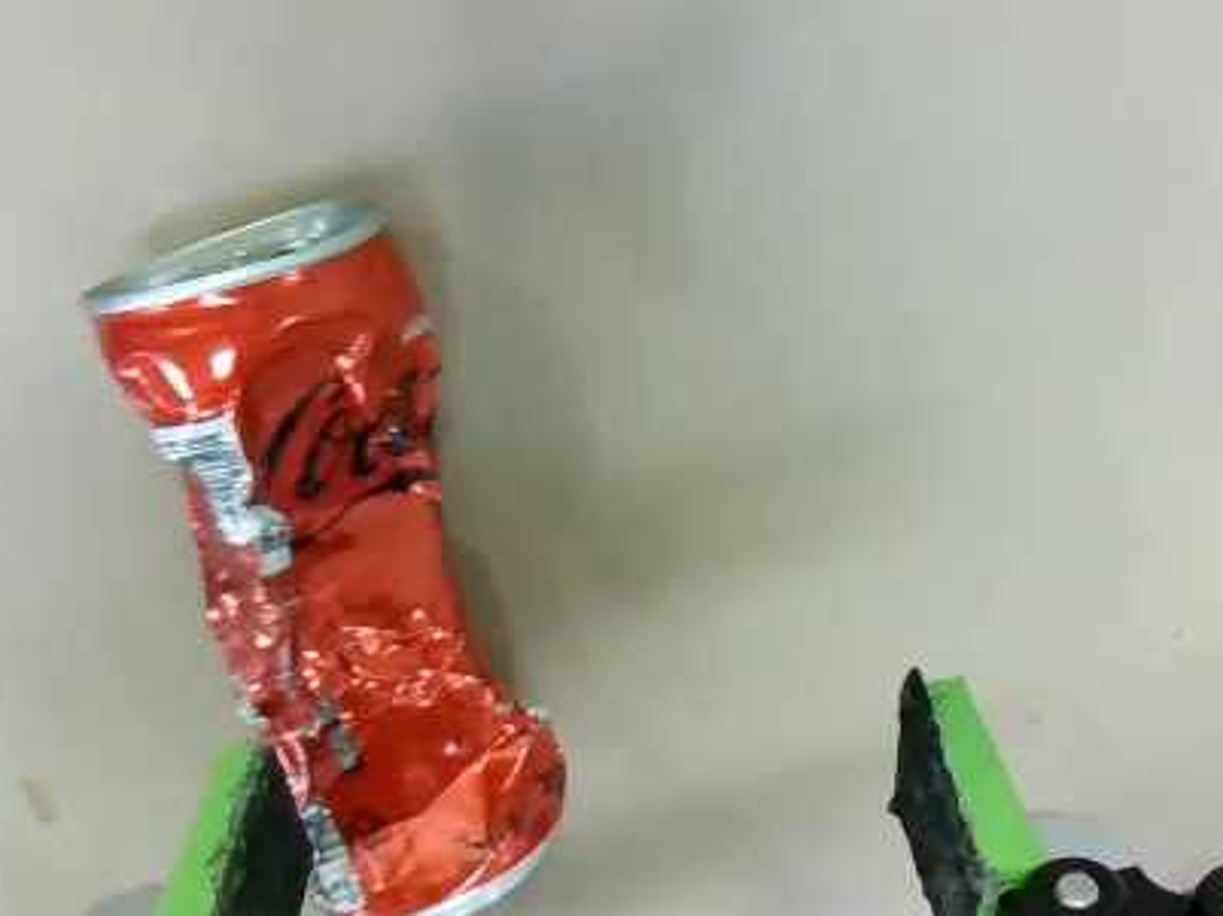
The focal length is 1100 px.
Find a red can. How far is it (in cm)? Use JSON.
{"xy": [272, 348], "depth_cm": 17.6}
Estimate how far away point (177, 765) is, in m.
0.231
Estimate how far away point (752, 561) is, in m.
0.213
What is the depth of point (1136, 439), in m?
0.204
